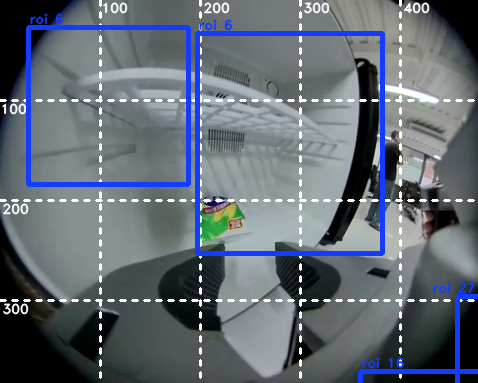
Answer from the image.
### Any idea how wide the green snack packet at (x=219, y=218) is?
85 mm

